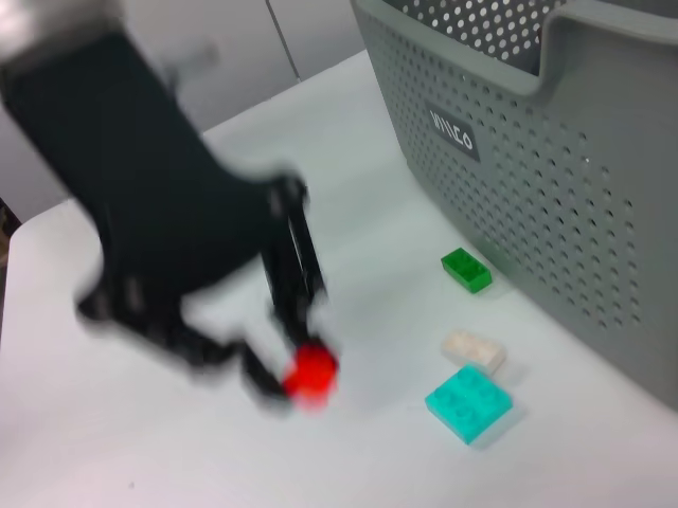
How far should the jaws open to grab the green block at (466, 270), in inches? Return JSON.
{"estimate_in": 0.7}
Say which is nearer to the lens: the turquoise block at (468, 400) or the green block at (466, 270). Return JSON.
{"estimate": "turquoise block"}
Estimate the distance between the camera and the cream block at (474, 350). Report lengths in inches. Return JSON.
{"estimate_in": 13.8}
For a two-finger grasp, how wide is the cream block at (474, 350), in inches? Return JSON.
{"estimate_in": 0.7}
